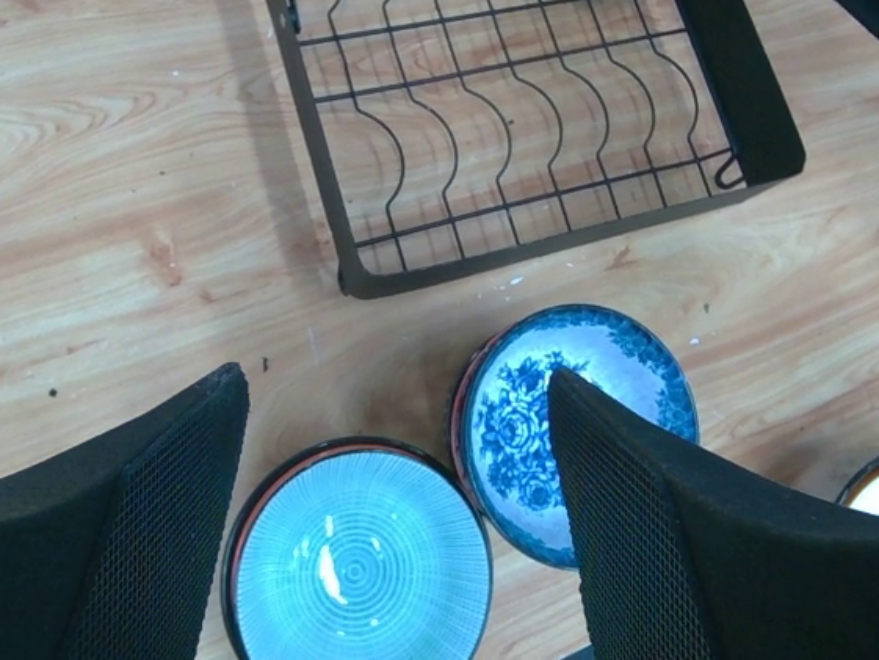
* **the dish rack at (536, 115) forward offset from the jaw tips along the approach axis:** 298 mm
* **fingertips to the blue flowered bowl at (583, 337) along approach axis:** 119 mm
* **approach-axis distance from the jaw tips to the blue-and-white bowl at (356, 572):** 19 mm
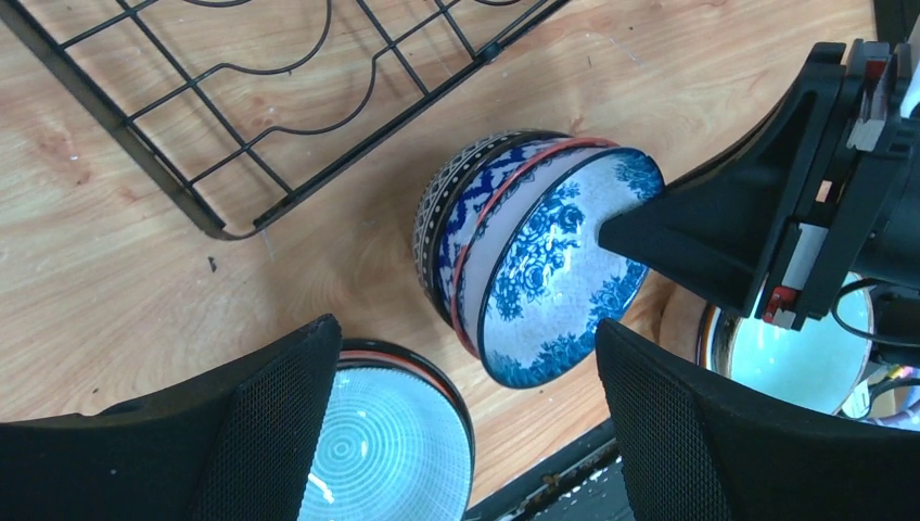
* **the blue flowered bowl at (563, 284) forward offset from the jaw tips along the approach axis:** 67 mm
